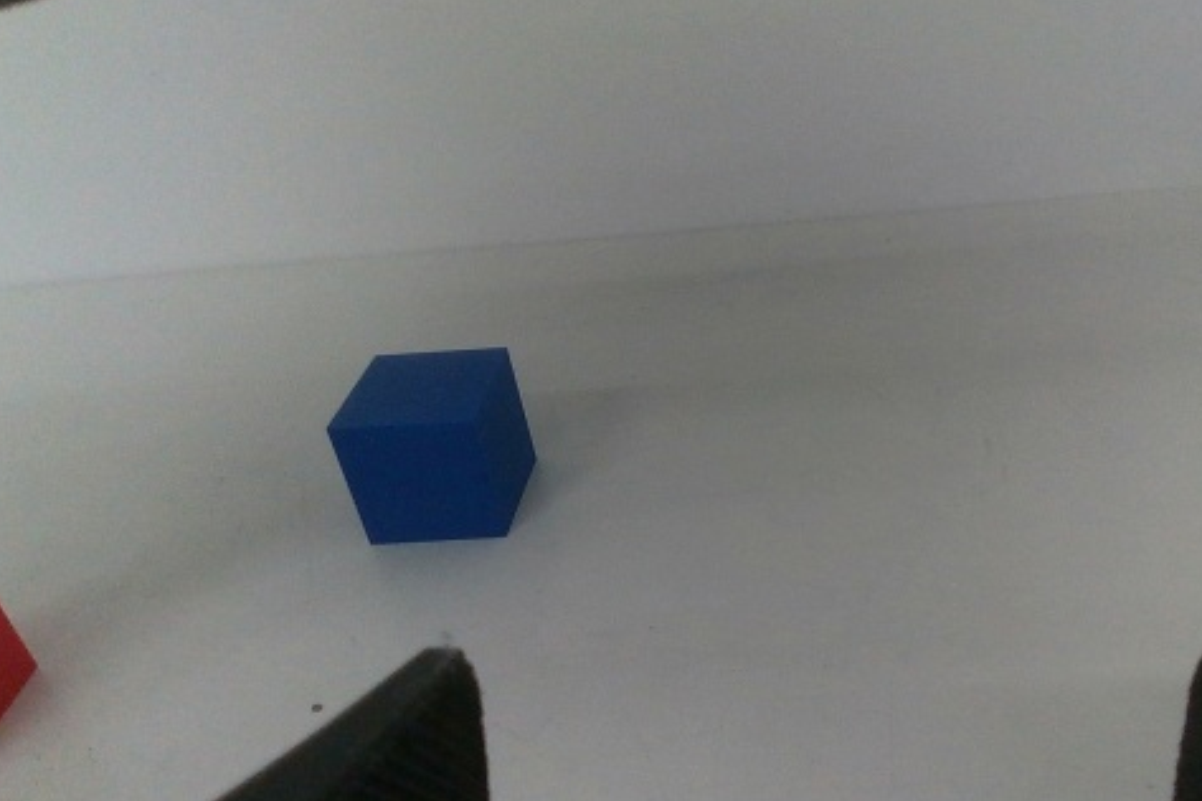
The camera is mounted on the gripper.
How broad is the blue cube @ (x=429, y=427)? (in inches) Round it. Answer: I'd put it at 3 inches.
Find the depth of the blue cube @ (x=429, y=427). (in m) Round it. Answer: That's 0.39 meters.
